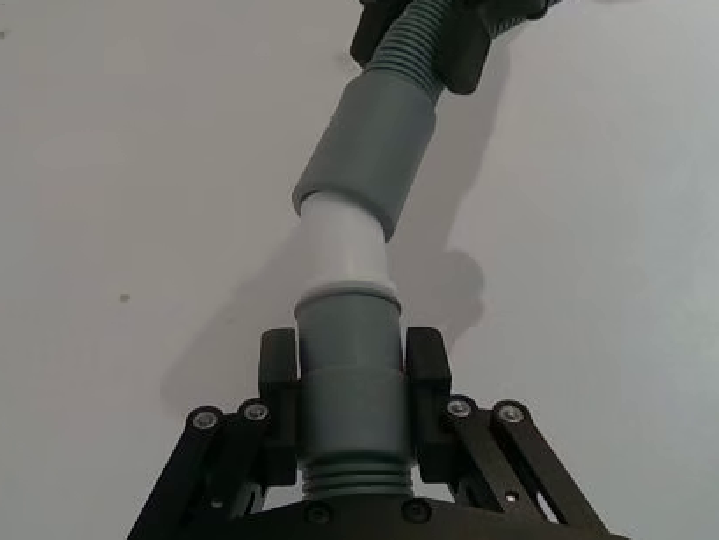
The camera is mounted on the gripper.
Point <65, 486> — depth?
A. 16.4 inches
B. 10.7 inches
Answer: B
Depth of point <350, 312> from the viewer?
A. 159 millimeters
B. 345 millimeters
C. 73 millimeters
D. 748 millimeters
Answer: A
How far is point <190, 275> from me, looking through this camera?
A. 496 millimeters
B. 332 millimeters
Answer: B
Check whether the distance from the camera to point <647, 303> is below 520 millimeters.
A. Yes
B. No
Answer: A
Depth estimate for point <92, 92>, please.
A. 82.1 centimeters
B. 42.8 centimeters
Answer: B
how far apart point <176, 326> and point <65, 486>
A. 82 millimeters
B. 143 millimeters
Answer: A
